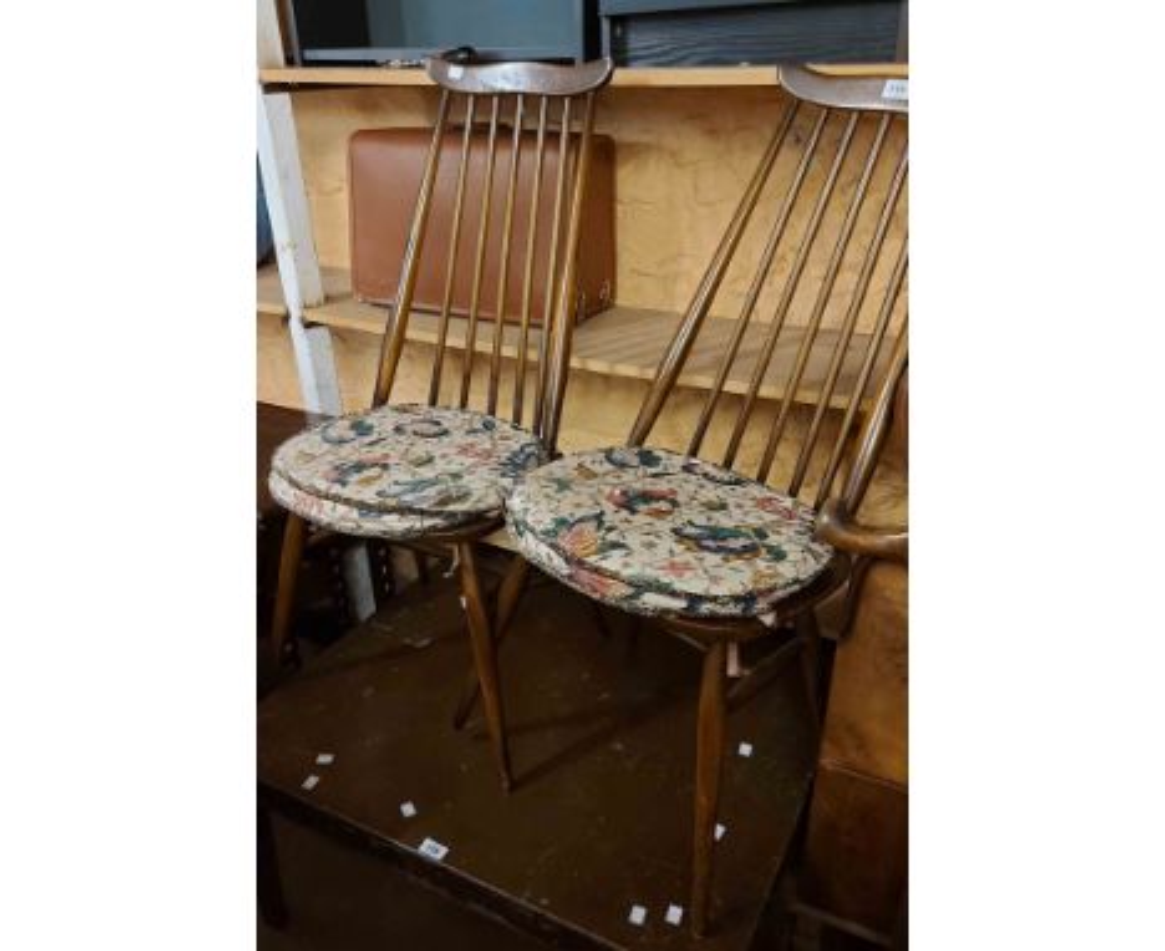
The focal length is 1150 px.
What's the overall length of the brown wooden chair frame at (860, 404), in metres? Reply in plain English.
That's around 0.9 metres.

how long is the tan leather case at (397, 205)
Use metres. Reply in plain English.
About 0.4 metres, I think.

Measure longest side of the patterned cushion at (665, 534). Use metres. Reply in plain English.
close to 0.3 metres

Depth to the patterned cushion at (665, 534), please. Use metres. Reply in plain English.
Maybe 1.2 metres.

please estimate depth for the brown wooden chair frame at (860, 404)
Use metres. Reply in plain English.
Close to 1.3 metres.

